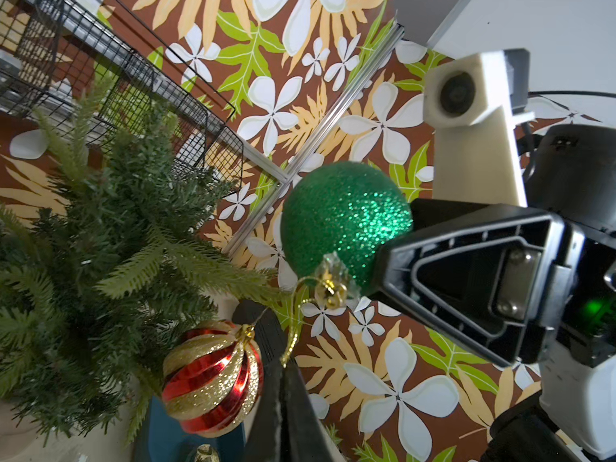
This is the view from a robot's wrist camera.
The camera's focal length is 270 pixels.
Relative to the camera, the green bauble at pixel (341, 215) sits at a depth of 0.102 m.
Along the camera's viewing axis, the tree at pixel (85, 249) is 0.167 m out.
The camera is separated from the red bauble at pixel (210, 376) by 0.180 m.
